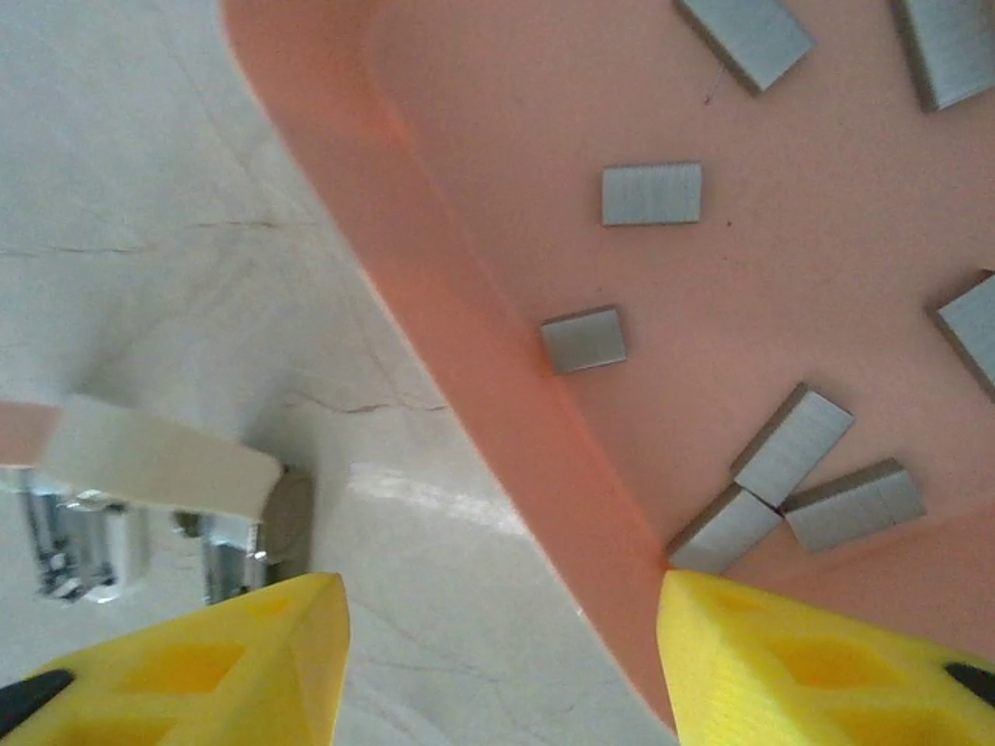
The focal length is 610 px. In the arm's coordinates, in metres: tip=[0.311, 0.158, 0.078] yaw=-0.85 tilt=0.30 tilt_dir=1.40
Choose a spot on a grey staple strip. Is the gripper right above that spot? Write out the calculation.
Grey staple strip: pixel (876, 498)
Where the gripper would land: (547, 454)
Error right in the image ~ 0.075 m
Error up in the image ~ -0.005 m
Image right, in the arm's axes = (cos(yaw), sin(yaw)) = (cos(-0.85), sin(-0.85)) = (0.660, -0.751)
Image up, in the arm's axes = (-sin(yaw), cos(yaw)) = (0.751, 0.660)
Move = error right * image right + error up * image up = 0.075 * (0.660, -0.751) + (-0.005) * (0.751, 0.660) = (0.046, -0.060) m
Target = tip + move = (0.311, 0.158) + (0.046, -0.060) = (0.357, 0.098) m
Distance to move = sqrt(0.046**2 + (-0.060)**2) = 0.076 m
Lined up (within 0.02 m)? 0.076 >= 0.02, so no
